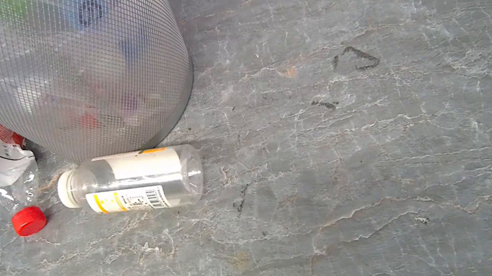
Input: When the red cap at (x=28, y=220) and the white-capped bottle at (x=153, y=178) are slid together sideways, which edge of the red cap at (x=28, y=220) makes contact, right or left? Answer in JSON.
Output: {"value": "right"}
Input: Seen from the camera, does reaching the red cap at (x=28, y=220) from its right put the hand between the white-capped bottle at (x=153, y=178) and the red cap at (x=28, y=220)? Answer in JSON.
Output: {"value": "yes"}
